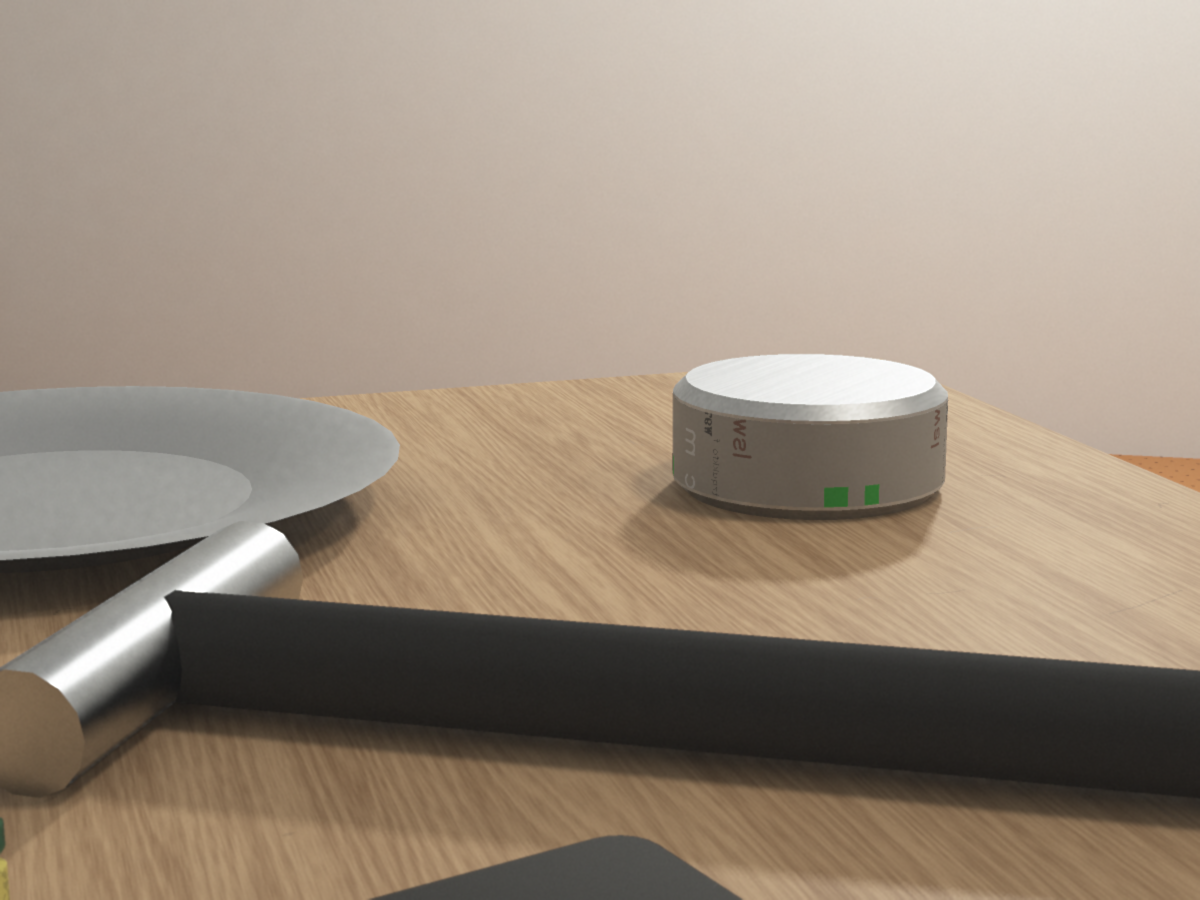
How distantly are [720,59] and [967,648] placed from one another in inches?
124.38

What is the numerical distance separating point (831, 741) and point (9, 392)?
15.57 inches

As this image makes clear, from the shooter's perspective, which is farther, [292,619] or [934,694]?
[292,619]

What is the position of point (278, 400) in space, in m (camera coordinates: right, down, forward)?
(-0.110, -0.017, 0.679)

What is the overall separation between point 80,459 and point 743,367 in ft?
0.713

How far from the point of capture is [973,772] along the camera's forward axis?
15.48 inches

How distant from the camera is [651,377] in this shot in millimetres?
792

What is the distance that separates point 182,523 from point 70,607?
0.067m

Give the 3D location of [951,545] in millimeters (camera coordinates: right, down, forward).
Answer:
(99, 27, 562)

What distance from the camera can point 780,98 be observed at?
3.537m

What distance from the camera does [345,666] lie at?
419 millimetres

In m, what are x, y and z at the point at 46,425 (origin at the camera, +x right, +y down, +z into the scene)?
(-0.187, -0.008, 0.670)

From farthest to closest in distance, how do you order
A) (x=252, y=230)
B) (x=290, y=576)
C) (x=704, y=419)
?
(x=252, y=230), (x=704, y=419), (x=290, y=576)

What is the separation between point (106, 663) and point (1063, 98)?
10.567 feet

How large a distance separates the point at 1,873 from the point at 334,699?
127 mm

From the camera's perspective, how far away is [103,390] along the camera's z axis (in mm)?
696

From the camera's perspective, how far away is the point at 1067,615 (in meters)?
0.502

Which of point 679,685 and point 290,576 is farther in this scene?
point 290,576

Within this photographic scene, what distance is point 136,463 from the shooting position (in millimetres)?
642

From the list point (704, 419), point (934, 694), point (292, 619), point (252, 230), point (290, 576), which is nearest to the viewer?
point (934, 694)

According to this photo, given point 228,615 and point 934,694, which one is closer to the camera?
point 934,694

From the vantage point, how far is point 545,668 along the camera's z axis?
1.341 ft

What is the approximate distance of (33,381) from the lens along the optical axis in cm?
400.9
